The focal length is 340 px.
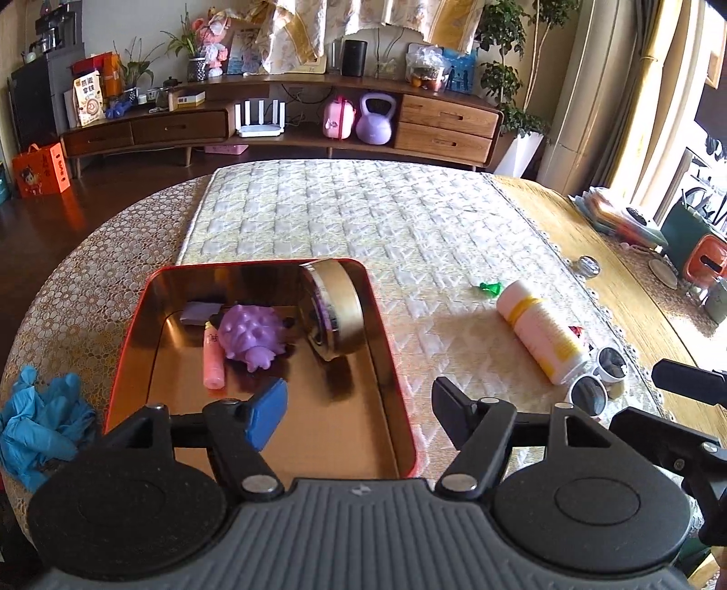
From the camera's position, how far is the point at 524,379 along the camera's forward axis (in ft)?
0.936

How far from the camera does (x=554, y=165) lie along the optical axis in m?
1.590

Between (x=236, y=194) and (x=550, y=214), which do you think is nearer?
(x=236, y=194)

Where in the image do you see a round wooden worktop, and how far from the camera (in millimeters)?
(605, 254), 486 millimeters

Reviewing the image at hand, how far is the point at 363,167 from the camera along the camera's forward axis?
0.566m

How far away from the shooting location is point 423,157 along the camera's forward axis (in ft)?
5.146

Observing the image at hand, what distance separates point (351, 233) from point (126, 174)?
180.3cm

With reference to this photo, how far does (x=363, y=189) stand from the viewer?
1.655 feet

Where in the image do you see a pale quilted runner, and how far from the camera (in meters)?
[364, 218], 0.447 meters

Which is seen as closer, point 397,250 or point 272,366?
point 272,366

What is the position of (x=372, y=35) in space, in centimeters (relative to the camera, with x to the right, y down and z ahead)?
(6.9, -142.3, 140.2)

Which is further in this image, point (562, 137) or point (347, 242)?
point (562, 137)

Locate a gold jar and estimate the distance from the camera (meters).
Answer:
(334, 309), 0.221 meters

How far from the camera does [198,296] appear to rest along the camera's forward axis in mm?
273

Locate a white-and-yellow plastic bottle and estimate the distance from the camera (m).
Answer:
[541, 331], 0.282 m

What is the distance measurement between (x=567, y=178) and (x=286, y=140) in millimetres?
1527

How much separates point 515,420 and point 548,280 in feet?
1.256

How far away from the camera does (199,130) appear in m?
1.423

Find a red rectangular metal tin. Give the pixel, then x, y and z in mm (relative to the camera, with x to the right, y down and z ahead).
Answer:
(333, 416), at (-19, 84, 242)

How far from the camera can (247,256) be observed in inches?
14.38

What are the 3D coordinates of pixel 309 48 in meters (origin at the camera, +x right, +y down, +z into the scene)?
(-0.250, -1.267, 1.339)

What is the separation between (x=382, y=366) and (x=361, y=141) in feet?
5.150
